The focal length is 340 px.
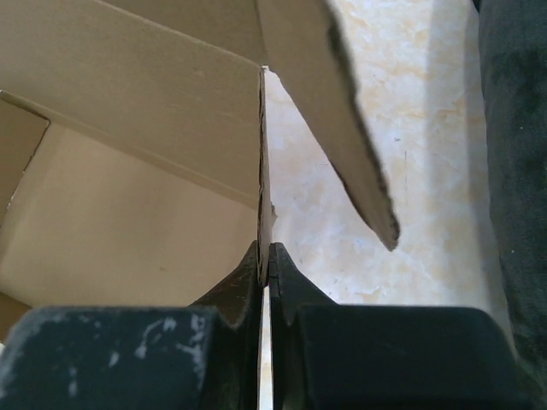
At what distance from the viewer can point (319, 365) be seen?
1.26 inches

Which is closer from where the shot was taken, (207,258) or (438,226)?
(207,258)

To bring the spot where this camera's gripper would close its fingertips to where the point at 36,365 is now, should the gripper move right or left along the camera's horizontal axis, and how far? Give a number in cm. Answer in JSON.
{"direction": "left", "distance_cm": 1.8}

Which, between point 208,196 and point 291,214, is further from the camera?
point 291,214

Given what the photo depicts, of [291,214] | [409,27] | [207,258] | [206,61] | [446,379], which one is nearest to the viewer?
[446,379]

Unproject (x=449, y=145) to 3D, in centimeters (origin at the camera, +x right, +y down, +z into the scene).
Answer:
(20.2, -7.1, 38.1)

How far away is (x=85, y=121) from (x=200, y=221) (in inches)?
5.44

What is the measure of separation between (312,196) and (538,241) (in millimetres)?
198

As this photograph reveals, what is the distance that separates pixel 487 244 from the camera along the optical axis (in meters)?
0.36

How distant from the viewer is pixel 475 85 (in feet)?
1.30

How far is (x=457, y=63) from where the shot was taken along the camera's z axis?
15.75 inches

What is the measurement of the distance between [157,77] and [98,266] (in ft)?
0.73

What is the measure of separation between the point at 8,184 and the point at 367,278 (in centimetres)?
37.6

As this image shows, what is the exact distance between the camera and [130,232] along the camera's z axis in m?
0.33

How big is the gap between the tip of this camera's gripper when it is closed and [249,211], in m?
0.18

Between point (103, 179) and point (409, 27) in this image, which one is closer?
point (103, 179)

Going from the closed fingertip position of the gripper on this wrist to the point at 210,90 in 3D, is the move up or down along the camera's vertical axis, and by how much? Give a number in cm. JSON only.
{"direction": "up", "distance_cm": 8.0}

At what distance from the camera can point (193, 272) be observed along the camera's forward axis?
0.32m

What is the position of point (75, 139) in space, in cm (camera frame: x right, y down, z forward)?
(-20.2, -7.0, 34.0)

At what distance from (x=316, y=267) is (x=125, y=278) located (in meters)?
0.19

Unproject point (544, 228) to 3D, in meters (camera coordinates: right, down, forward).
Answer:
(0.201, 0.015, 0.245)

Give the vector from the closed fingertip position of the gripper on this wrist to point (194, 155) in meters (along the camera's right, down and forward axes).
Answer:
(-0.060, -0.062, 0.123)

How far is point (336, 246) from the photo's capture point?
35.5cm

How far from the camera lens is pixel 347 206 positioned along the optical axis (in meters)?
0.36

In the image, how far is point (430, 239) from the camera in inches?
14.23

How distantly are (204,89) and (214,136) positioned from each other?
5.2cm

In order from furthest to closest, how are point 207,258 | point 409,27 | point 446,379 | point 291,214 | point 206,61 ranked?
1. point 409,27
2. point 291,214
3. point 207,258
4. point 206,61
5. point 446,379
